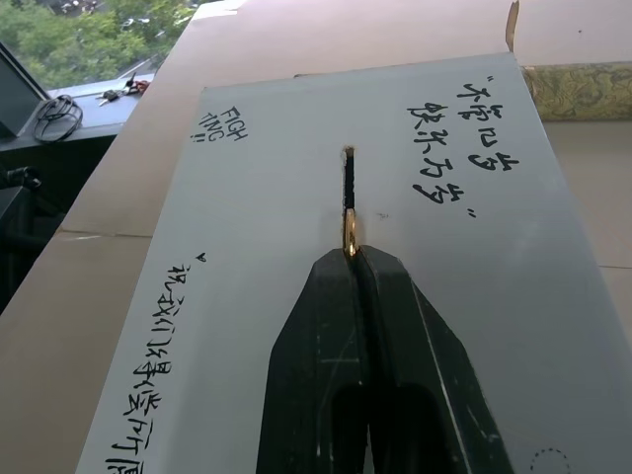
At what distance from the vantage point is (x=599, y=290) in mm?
93

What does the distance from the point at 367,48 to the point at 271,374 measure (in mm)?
462

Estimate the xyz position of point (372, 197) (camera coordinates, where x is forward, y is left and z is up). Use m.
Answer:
(0.119, -0.017, 0.012)

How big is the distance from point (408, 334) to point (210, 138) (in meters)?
0.116

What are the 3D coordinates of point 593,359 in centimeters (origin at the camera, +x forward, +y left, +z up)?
(8.5, -6.1, -2.7)

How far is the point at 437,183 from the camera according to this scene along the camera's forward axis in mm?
118

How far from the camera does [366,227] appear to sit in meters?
0.114

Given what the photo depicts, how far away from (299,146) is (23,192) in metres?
0.684

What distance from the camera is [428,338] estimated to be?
64 millimetres

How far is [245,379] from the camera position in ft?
0.315

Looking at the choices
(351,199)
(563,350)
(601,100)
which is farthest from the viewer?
(601,100)

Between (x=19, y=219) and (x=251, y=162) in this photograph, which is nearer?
(x=251, y=162)

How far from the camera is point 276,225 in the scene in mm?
121

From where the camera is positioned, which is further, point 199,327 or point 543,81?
point 543,81

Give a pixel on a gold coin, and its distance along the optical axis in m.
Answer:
(348, 234), 0.108 m

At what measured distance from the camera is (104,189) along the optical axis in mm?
388

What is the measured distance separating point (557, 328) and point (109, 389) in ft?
0.380

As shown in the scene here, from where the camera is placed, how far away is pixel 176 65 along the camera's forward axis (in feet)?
1.701
